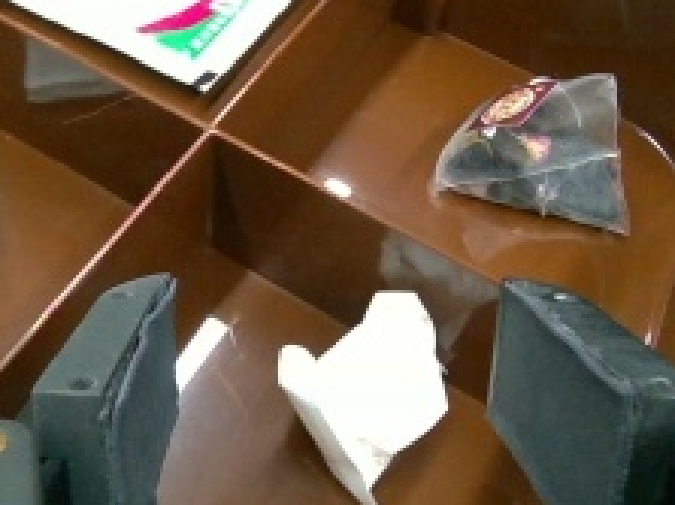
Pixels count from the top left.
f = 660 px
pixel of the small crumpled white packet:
column 364, row 388
